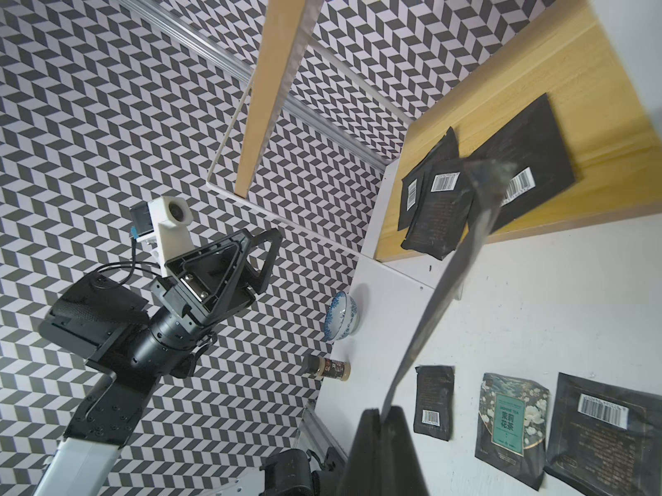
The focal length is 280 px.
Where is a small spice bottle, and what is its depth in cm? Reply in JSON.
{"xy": [317, 366], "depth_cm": 56.3}
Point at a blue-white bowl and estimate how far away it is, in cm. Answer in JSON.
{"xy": [342, 311], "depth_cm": 65.6}
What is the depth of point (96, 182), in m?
0.585
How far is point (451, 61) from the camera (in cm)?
51.8
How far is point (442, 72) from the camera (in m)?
0.544
